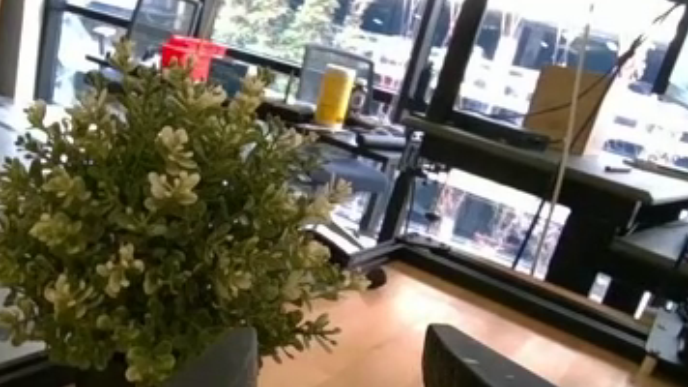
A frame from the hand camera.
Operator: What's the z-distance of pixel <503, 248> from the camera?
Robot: 286.5 cm.
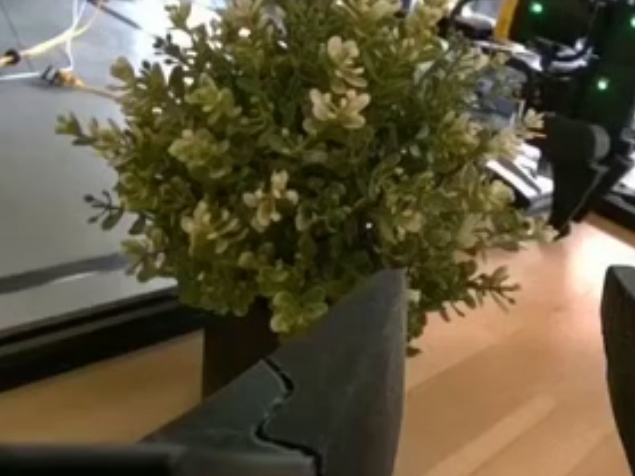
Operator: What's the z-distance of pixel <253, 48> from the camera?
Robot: 28.1 cm.
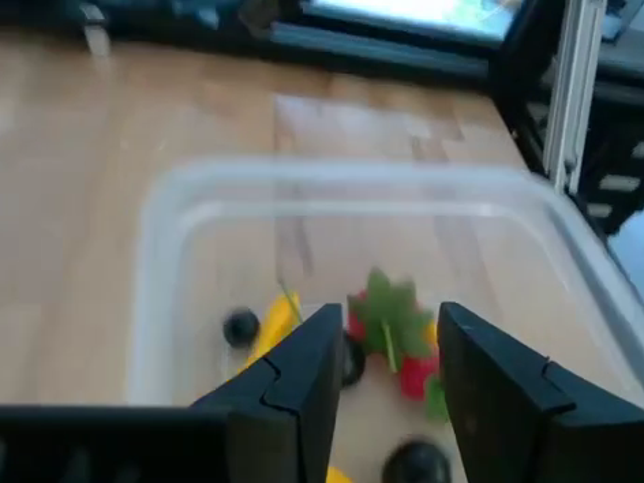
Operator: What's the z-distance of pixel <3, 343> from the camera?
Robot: 19.2 cm.
